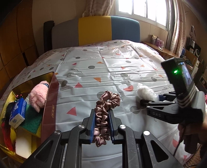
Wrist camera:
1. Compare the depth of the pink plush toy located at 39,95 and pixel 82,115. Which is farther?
pixel 82,115
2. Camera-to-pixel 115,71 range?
about 12.5 in
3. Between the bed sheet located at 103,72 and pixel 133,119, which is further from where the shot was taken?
the bed sheet located at 103,72
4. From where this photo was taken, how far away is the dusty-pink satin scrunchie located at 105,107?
about 4.6 in
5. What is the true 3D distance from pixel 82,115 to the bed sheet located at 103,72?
about 7.7 in
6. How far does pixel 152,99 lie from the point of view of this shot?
about 7.0 in
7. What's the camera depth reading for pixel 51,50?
about 25.4 in
